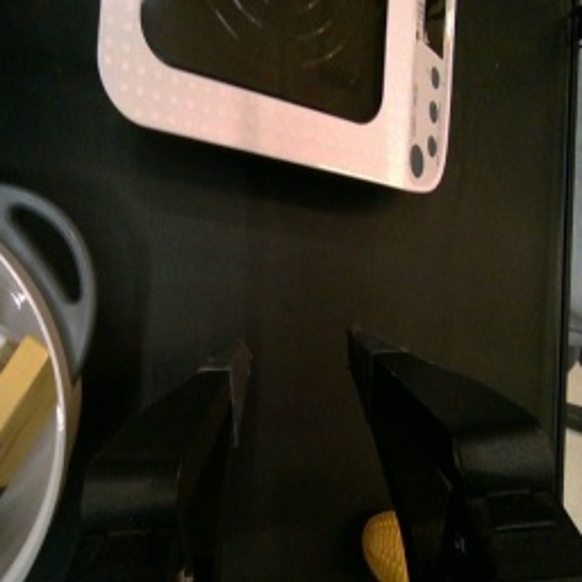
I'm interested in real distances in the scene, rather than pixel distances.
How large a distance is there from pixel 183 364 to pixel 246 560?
0.286 ft

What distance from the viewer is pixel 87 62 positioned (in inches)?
6.23

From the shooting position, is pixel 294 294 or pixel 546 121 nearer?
pixel 294 294

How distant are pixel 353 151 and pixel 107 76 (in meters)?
0.10

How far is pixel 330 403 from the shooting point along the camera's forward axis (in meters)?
0.20

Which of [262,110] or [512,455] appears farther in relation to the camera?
[262,110]

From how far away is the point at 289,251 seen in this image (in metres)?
0.19

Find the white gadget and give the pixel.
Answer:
[273, 92]

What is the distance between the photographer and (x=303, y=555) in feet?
0.66

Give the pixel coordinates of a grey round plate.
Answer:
(32,264)

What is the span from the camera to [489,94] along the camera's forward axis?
0.772ft

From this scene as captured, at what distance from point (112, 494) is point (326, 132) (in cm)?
13.5

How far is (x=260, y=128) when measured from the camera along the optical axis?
0.15m

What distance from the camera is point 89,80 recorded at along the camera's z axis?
0.16 meters

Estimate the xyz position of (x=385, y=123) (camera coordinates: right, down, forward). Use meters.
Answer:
(0.046, -0.063, 0.177)

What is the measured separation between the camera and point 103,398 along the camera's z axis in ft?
0.53

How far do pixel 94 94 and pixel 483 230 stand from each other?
0.23 m

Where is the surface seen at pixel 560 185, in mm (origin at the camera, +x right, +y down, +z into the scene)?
(200, -61, 263)

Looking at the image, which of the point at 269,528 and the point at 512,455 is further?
the point at 269,528
